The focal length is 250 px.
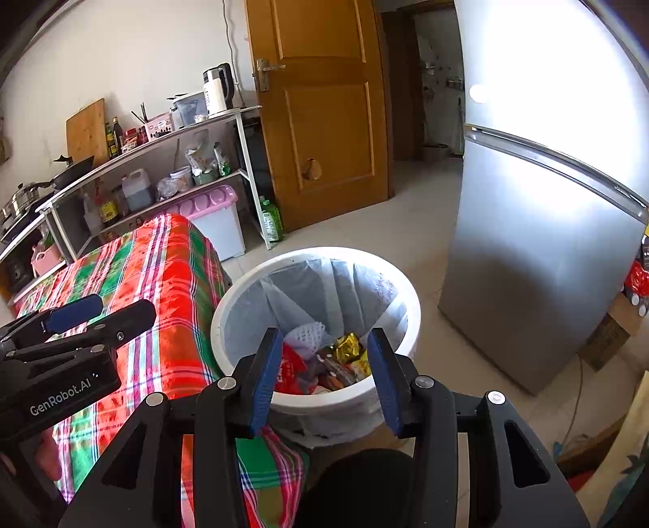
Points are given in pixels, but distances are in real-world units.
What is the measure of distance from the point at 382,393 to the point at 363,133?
1.490 meters

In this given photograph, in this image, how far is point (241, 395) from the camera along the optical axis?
0.235 feet

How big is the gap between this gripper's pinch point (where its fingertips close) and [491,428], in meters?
0.093

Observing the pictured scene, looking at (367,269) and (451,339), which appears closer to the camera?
(367,269)

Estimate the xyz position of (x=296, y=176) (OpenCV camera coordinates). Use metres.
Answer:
(-0.140, -0.516, 1.249)

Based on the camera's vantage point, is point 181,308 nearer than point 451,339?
Yes

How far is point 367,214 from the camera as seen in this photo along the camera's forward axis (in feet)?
4.875

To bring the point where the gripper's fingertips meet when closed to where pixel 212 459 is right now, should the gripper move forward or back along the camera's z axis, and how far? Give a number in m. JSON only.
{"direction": "back", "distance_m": 0.086}

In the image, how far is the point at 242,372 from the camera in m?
0.083

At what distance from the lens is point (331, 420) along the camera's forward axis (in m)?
0.211

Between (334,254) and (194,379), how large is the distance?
253 millimetres

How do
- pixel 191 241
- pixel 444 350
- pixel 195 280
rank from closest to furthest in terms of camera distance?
pixel 195 280
pixel 191 241
pixel 444 350

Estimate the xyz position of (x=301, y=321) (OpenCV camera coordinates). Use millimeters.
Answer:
(-36, 79, 407)

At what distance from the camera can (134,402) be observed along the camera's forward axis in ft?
0.468

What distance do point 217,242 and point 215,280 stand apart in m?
0.820

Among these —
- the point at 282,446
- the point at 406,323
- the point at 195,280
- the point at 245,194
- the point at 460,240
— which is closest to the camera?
the point at 282,446

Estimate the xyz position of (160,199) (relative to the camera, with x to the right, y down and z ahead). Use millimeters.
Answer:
(-875, -402, 1103)

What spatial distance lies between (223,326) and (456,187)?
214.7 centimetres

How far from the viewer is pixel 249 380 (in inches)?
3.09

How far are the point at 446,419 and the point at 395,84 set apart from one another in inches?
112.25

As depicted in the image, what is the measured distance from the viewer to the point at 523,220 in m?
0.391

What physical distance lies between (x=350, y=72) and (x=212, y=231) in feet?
3.682

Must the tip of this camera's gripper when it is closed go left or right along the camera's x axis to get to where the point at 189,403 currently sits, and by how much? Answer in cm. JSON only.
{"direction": "left", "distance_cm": 4.6}

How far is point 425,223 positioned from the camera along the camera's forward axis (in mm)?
1347

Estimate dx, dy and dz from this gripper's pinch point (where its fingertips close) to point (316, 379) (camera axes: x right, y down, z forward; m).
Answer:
(-0.011, 0.120, 0.218)

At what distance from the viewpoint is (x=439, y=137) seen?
2.580 metres

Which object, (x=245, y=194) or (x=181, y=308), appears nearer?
(x=181, y=308)
